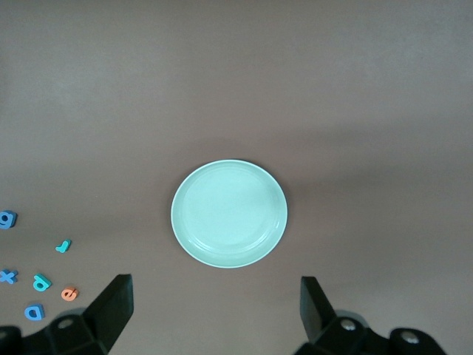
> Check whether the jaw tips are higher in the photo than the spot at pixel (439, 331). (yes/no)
yes
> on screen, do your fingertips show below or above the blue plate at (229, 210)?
below
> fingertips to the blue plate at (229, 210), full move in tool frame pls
left 0.2 cm, down 3.6 cm, forward 34.0 cm
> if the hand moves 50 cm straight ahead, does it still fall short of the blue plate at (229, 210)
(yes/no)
no
